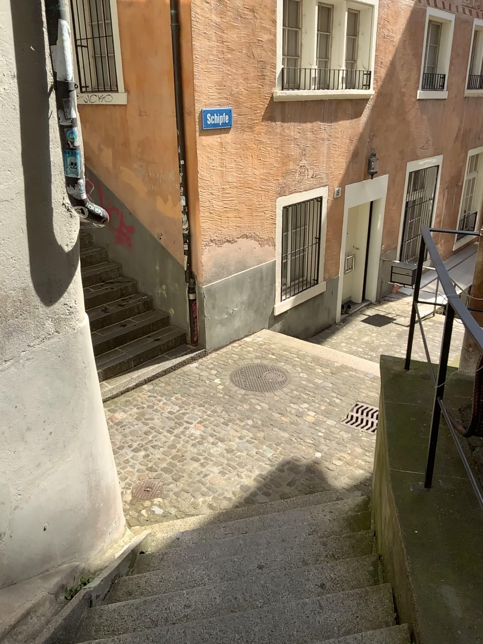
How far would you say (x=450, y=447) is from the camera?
2.66 metres

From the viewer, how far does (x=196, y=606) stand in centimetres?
247

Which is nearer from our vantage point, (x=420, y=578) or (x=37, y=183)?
(x=420, y=578)

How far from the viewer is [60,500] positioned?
262cm

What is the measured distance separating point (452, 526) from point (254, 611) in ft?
2.99

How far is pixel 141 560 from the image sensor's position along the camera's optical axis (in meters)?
3.18

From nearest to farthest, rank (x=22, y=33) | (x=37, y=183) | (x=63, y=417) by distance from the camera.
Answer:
(x=22, y=33) → (x=37, y=183) → (x=63, y=417)

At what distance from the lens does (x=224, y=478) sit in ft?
15.6

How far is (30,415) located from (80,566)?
39.7 inches

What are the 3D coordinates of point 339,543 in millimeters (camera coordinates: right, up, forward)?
(533, -1226, 2945)

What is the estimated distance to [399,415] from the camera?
2.93 m

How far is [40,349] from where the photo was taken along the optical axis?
2352mm

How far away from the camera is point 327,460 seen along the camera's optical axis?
4.94 metres

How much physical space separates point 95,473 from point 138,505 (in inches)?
57.9

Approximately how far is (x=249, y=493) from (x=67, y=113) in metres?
3.28

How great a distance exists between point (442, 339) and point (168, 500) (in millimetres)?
2837

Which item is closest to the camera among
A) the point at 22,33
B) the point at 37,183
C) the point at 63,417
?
the point at 22,33

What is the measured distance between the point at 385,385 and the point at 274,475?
1882 mm

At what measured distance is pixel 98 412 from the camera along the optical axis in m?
2.88

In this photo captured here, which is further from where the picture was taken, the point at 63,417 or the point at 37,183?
the point at 63,417

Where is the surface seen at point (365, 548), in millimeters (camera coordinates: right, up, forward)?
(651, -1215, 2855)

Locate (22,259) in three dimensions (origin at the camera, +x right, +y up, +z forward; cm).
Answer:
(-88, 24, 215)
